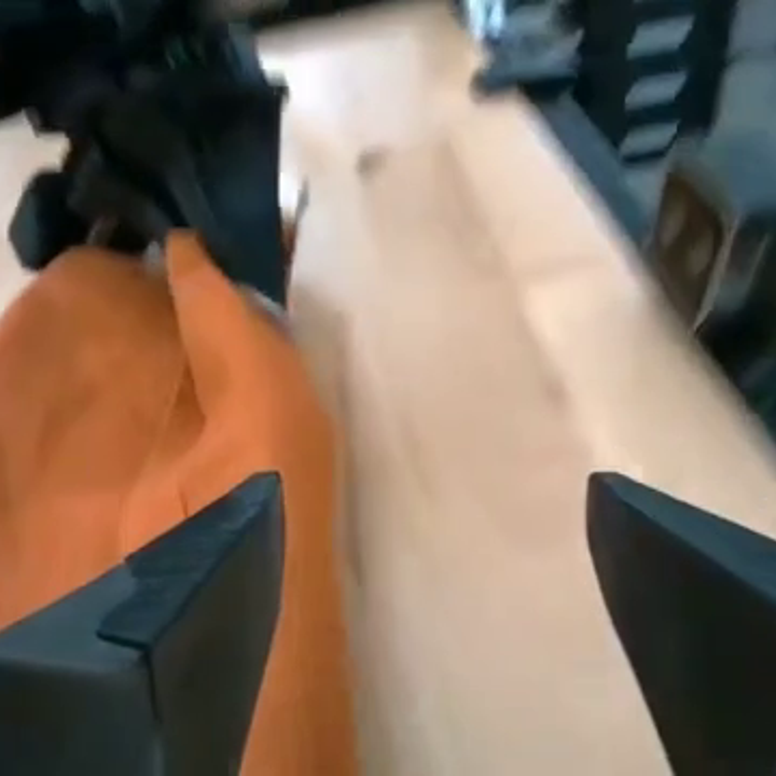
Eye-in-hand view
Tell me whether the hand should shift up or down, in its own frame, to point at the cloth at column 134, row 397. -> down
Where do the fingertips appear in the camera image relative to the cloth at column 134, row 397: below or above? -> below
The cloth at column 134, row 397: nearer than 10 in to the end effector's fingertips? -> yes
